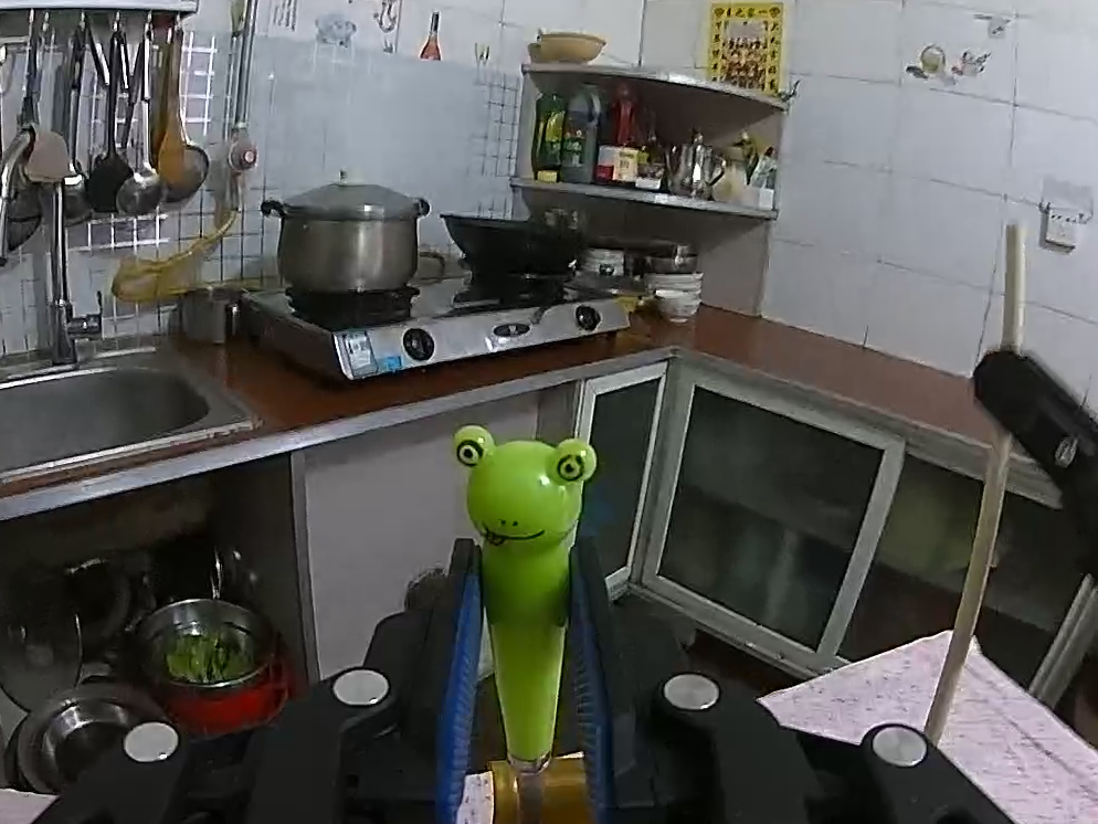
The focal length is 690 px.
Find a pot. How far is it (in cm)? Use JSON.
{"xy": [348, 235], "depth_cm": 104.5}
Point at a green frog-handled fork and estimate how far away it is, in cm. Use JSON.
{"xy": [526, 489], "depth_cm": 11.0}
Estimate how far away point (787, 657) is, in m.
1.402
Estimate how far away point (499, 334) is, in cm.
117.6
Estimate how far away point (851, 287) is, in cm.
170.7
